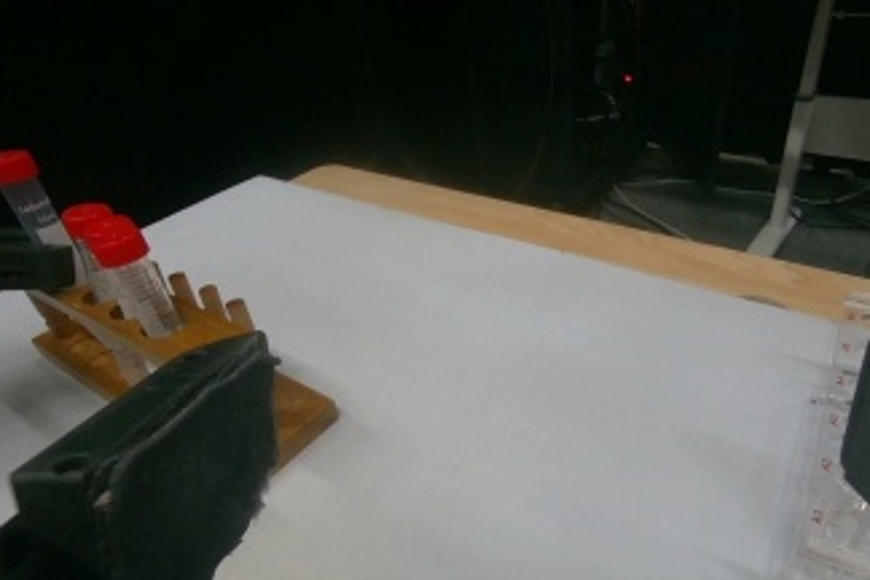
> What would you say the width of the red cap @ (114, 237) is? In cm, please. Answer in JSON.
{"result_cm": 2.0}
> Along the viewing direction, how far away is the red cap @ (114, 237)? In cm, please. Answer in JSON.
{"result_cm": 25.2}
